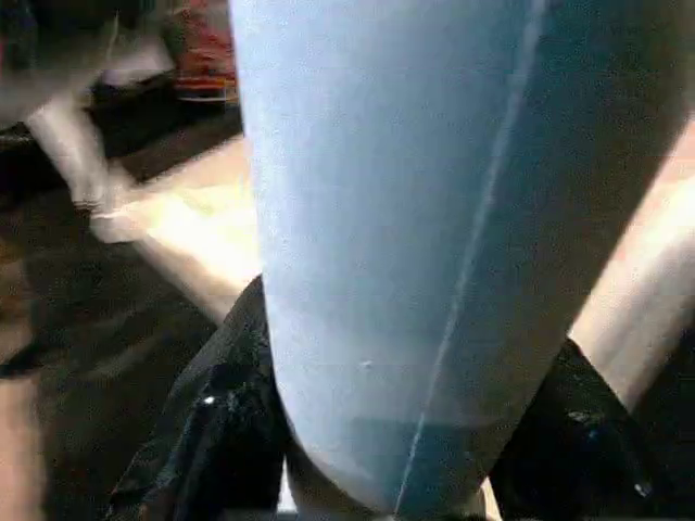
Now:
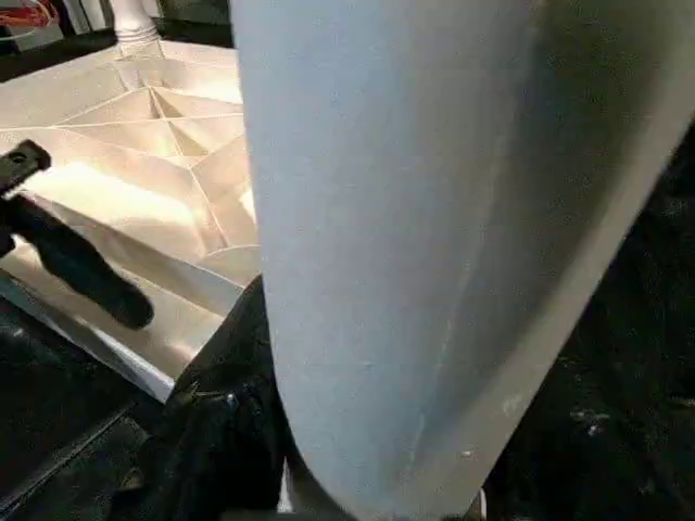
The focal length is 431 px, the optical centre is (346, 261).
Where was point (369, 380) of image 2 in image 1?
moved
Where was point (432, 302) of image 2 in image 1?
moved
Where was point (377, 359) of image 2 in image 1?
moved
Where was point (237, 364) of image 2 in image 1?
on the gripper
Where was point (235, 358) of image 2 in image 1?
on the gripper
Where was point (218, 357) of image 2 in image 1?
on the gripper
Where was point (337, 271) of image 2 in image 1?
moved
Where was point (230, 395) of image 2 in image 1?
on the gripper
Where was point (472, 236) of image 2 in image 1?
moved
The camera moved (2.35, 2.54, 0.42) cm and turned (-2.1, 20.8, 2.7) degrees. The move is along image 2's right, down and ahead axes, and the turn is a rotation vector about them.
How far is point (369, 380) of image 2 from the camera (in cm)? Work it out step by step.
Match in image 1: it moved, so can't triangulate
Depth by eye ≈ 5.8 cm
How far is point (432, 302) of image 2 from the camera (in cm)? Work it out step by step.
Match in image 1: it moved, so can't triangulate
Depth by eye ≈ 5.0 cm
